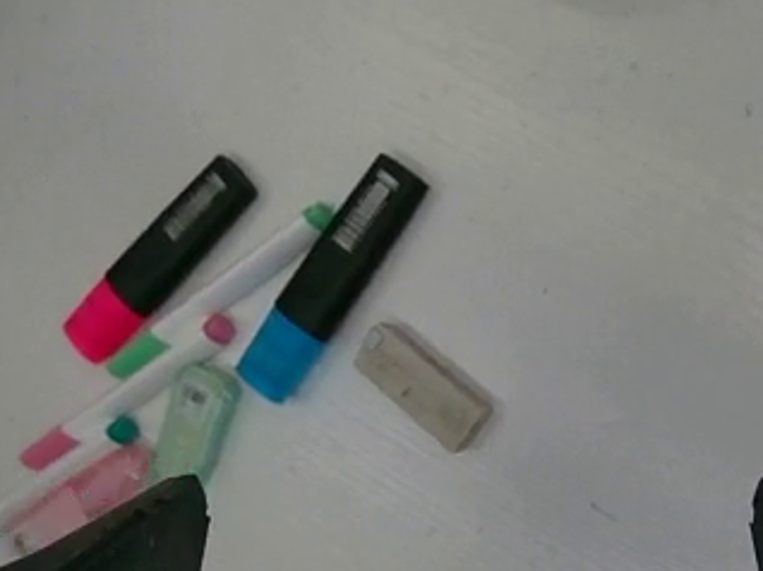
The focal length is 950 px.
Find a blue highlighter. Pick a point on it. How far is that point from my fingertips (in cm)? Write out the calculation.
Where the fingertips would meet: at (474, 500), depth ~ 14.9 cm
Blue highlighter: at (332, 279), depth ~ 35.8 cm
Ahead = object depth - fingertip depth = 35.8 - 14.9 = 20.9 cm
Right of the fingertips ~ -5.7 cm
Down from the fingertips ~ -5.1 cm
Distance = sqrt(ahead**2 + right**2 + down**2) = sqrt(20.9**2 + (-5.7)**2 + (-5.1)**2) = 22.3 cm
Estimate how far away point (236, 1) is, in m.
0.391
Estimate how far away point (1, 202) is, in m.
0.435
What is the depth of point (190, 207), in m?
0.383
